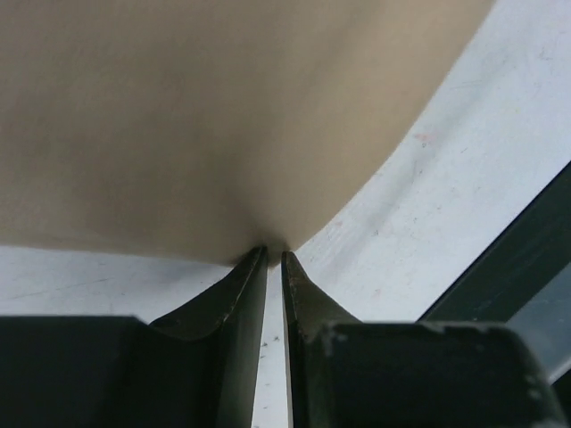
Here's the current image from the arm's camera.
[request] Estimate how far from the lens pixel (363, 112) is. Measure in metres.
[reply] Estimated at 0.136 metres.
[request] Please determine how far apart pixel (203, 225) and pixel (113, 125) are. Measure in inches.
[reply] That's roughly 1.9 inches.
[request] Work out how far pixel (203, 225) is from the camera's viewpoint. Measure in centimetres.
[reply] Around 13.4 centimetres.
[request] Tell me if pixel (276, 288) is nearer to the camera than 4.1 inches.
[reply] No
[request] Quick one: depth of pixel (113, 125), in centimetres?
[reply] 10.2 centimetres or so.
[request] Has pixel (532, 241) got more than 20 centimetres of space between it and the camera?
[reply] Yes
